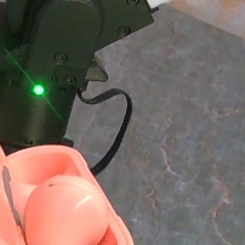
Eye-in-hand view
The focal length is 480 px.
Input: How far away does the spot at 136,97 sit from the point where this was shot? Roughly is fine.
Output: approx. 60 centimetres
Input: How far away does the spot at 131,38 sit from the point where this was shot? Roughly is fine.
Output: approx. 70 centimetres
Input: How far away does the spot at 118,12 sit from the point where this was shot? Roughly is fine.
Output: approx. 23 centimetres
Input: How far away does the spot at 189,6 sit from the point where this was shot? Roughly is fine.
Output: approx. 84 centimetres
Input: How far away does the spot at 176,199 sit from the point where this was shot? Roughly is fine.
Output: approx. 49 centimetres
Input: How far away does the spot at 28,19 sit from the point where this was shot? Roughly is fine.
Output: approx. 23 centimetres
